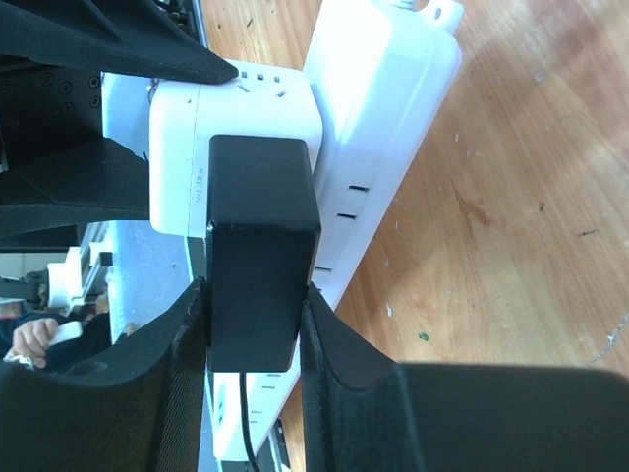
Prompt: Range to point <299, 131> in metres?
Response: Roughly 0.136 metres from the viewpoint.

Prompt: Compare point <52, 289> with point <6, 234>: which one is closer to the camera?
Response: Closer: point <6, 234>

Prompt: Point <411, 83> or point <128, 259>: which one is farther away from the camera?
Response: Point <128, 259> is farther.

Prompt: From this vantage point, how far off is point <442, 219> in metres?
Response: 0.211 metres or so.

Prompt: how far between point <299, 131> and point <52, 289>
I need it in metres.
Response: roughly 1.051 metres

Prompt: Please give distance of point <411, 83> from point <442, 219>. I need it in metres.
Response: Roughly 0.093 metres.

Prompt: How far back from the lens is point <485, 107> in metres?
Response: 0.194 metres or so.

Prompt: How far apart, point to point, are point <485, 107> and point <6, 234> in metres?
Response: It comes to 0.211 metres.

